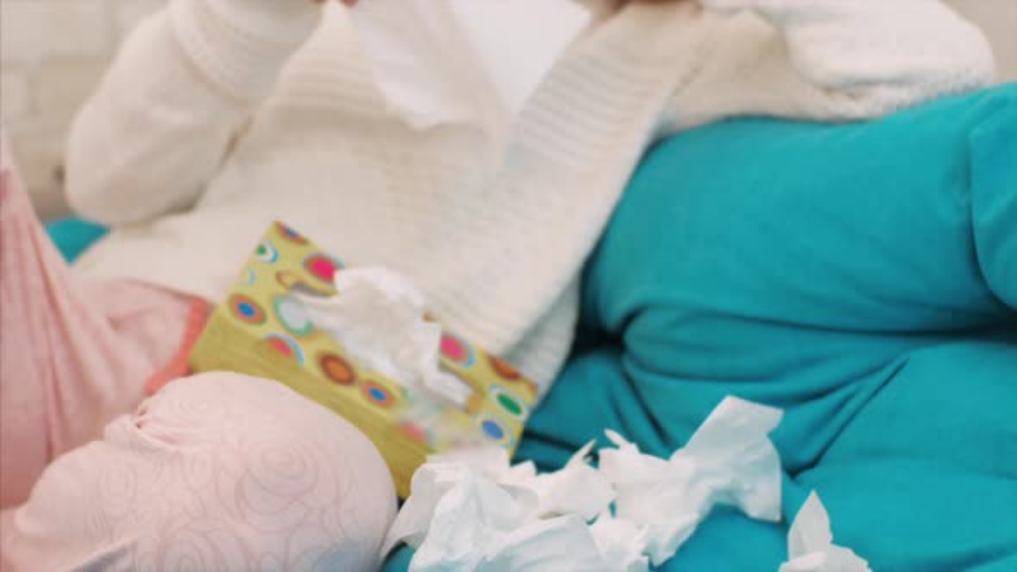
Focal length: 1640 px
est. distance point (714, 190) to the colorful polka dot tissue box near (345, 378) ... 29.3 centimeters
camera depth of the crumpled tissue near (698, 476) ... 107.9 centimeters
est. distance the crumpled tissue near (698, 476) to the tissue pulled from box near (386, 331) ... 23.9 centimeters
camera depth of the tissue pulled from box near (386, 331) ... 114.5 centimeters
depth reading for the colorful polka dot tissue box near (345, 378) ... 109.5 centimeters
